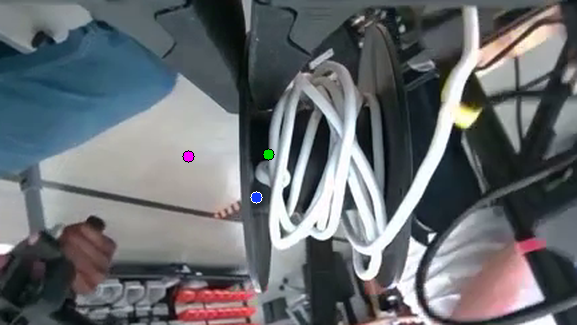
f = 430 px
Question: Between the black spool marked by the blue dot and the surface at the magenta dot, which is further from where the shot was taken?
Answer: surface at the magenta dot

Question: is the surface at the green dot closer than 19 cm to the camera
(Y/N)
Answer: Y

